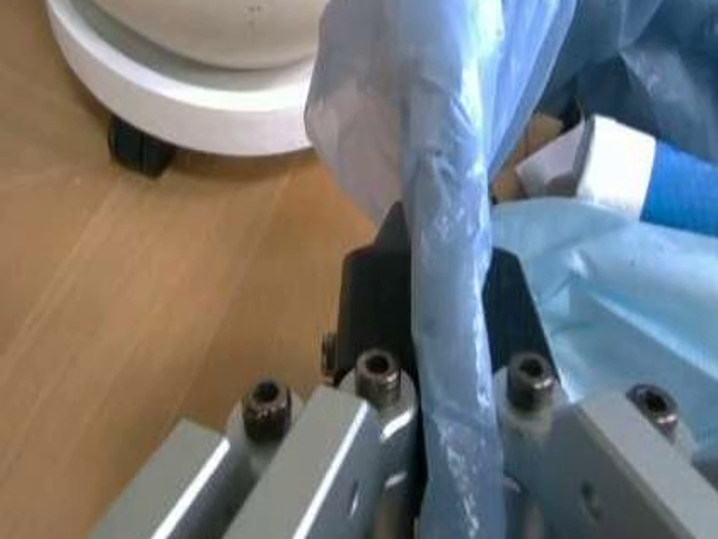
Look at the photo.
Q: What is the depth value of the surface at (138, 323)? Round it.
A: It's roughly 0.48 m from the lens.
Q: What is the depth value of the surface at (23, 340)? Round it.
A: It's roughly 0.46 m from the lens.
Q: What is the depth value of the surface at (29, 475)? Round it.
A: It's roughly 0.42 m from the lens.
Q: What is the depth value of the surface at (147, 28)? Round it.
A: It's roughly 0.43 m from the lens.
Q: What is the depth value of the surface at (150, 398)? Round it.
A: It's roughly 0.46 m from the lens.
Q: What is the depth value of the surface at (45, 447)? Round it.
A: It's roughly 0.43 m from the lens.
